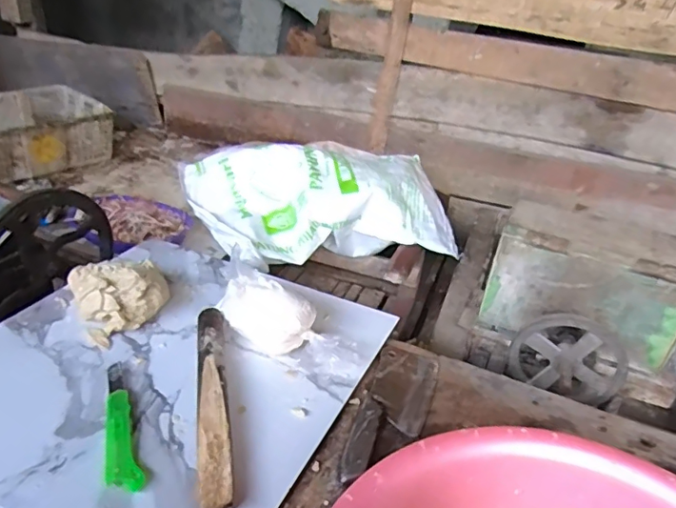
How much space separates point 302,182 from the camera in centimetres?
139.4

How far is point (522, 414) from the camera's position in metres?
0.69

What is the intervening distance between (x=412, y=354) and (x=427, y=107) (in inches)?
45.70

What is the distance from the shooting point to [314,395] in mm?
680

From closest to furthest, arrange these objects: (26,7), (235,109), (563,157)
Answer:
(563,157)
(235,109)
(26,7)

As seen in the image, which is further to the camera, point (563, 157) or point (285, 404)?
point (563, 157)

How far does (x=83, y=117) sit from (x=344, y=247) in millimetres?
958

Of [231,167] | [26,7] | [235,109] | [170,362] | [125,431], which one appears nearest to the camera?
[125,431]

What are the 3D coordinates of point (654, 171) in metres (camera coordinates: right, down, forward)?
(0.947, -0.248, 1.606)

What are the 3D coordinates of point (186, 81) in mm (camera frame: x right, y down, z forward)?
(-553, -628, 1952)

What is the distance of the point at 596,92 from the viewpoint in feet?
5.11

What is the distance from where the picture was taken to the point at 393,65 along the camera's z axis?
169.6cm

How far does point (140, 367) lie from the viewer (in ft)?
2.30

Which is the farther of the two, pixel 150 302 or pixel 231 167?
pixel 231 167

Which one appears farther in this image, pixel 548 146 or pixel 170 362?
pixel 548 146

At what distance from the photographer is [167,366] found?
0.71 metres

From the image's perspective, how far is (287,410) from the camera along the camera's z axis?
0.64 metres

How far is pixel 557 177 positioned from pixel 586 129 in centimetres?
16.1

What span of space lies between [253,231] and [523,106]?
93.5 centimetres

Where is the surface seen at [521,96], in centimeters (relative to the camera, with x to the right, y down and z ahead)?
(56.0, -48.0, 163.9)

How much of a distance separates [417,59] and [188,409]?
1.36 m

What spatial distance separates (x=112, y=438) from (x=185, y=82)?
63.96 inches

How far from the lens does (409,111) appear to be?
1766mm
